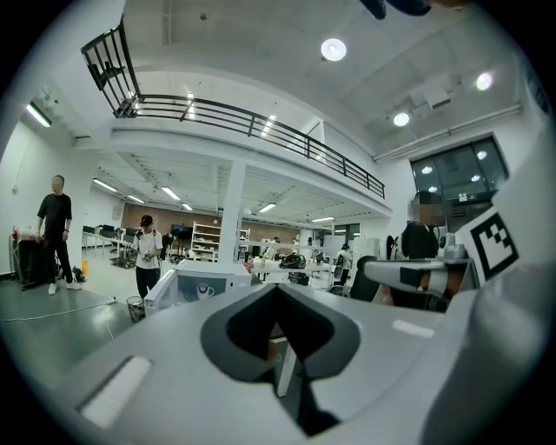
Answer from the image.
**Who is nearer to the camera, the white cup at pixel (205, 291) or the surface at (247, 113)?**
The white cup at pixel (205, 291).

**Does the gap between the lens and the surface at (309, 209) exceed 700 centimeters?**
No.

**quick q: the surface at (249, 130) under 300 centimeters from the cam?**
Yes.

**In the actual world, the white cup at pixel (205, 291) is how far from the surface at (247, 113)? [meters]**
Around 2.882 meters.

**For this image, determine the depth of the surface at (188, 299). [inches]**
Around 24.3 inches.

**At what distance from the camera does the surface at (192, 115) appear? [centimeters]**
Around 171.5 centimeters.

